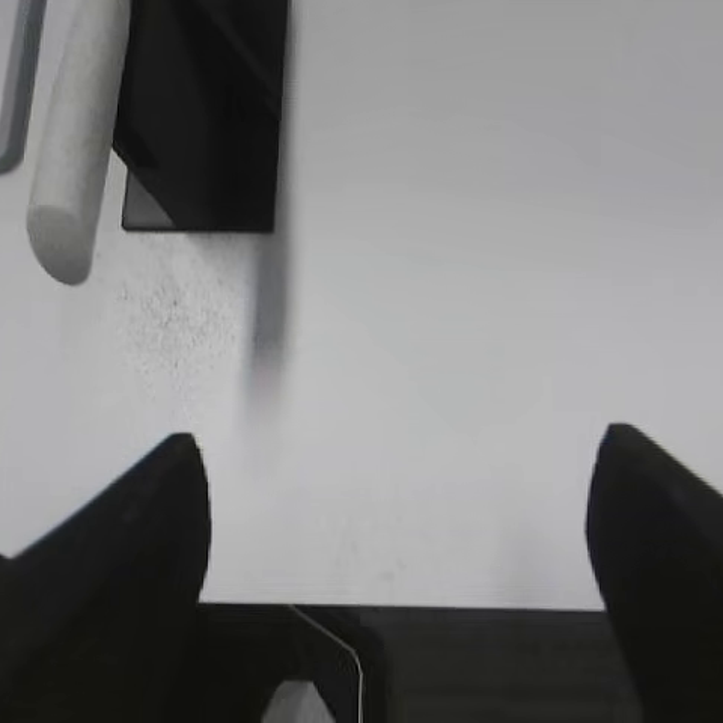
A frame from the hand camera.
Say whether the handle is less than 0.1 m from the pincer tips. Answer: No
